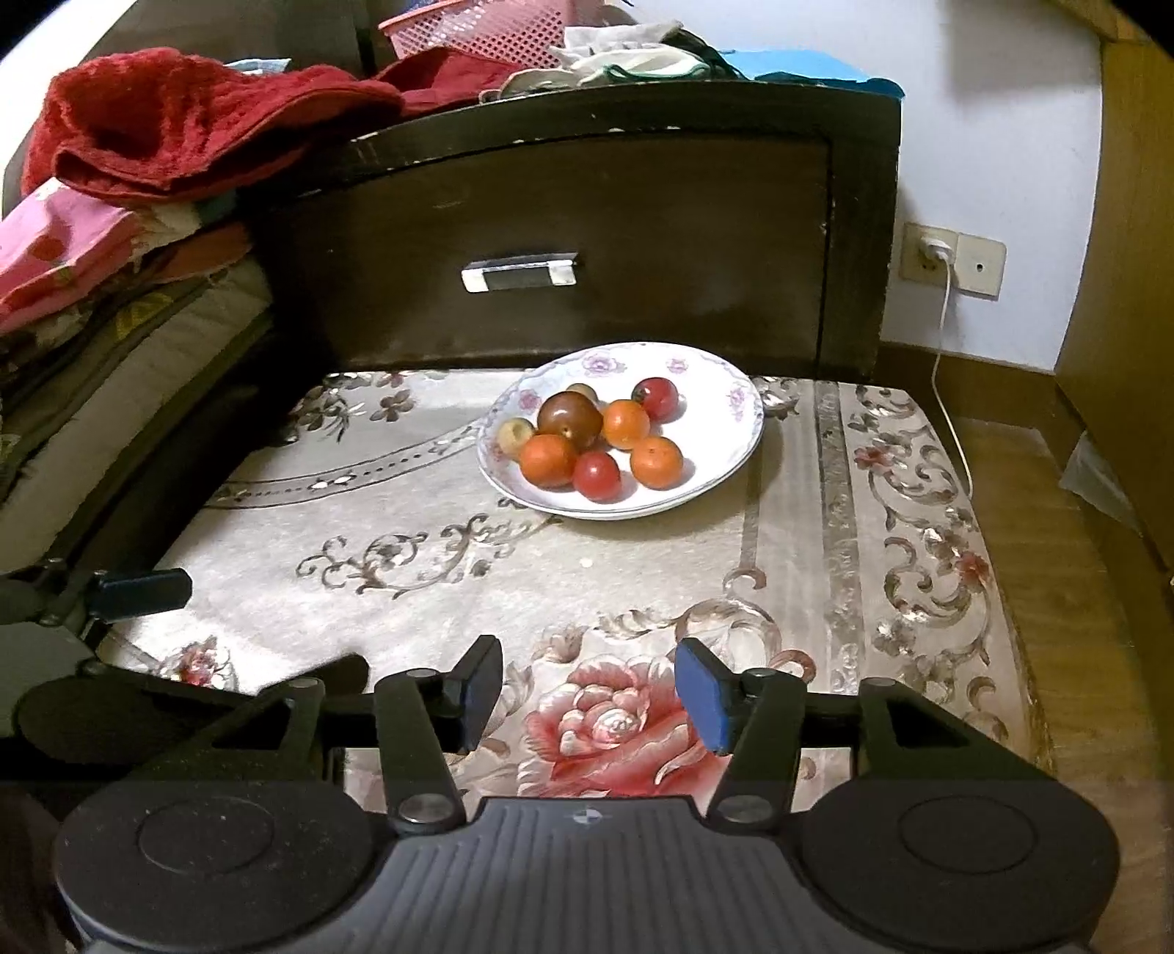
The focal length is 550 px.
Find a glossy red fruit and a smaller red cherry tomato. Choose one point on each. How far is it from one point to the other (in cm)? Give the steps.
Glossy red fruit: pixel (658, 395), depth ≈ 34.7 cm
Smaller red cherry tomato: pixel (596, 475), depth ≈ 30.4 cm
Gap across the image ≈ 6.9 cm
Depth gap = 34.7 - 30.4 = 4.3 cm
Straight-line distance = √(gap across the image² + depth gap²) = √(6.9² + 4.3²) = 8.1 cm
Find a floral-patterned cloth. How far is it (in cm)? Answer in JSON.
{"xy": [837, 561], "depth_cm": 26.6}
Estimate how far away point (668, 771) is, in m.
0.21
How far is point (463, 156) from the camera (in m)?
0.32
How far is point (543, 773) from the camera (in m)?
0.21
